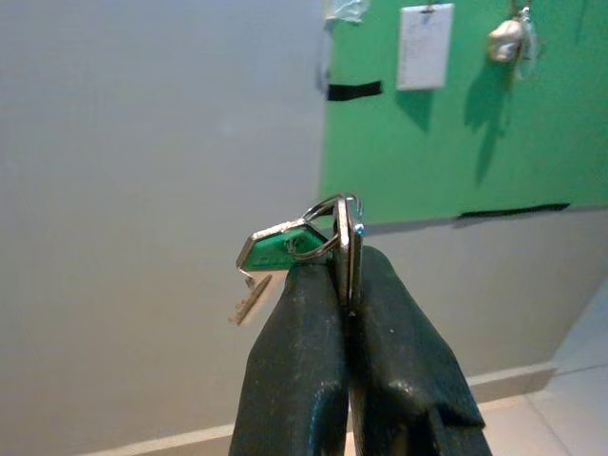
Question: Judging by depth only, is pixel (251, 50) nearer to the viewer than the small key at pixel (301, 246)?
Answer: No.

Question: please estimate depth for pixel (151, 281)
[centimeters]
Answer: Roughly 46.7 cm.

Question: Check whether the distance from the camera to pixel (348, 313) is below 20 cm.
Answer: Yes.

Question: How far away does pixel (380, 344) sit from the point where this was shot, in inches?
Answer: Roughly 2.5 in.

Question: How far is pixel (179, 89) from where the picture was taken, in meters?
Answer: Roughly 0.348 m.

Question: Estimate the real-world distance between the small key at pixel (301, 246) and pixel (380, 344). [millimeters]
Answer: Roughly 37 mm.

